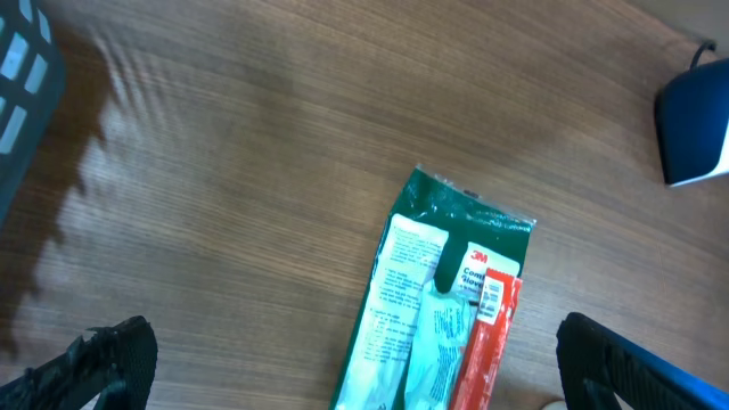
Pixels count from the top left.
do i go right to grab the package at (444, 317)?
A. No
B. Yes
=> B
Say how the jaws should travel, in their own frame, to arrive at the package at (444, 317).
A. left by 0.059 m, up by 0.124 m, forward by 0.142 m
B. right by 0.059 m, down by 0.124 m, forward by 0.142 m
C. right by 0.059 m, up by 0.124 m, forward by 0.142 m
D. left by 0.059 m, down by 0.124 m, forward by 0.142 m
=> B
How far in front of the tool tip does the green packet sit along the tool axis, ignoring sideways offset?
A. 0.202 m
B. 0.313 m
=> A
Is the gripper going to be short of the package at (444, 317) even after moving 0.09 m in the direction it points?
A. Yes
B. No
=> A
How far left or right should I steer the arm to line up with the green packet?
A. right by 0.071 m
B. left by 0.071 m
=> A
